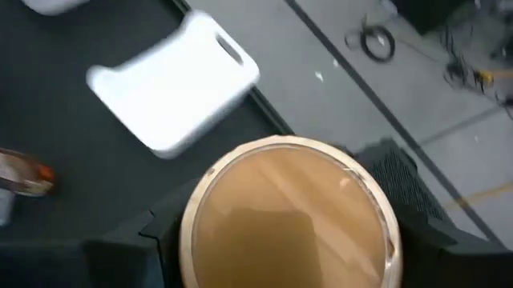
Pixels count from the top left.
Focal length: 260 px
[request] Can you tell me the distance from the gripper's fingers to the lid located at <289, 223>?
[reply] approx. 4 cm
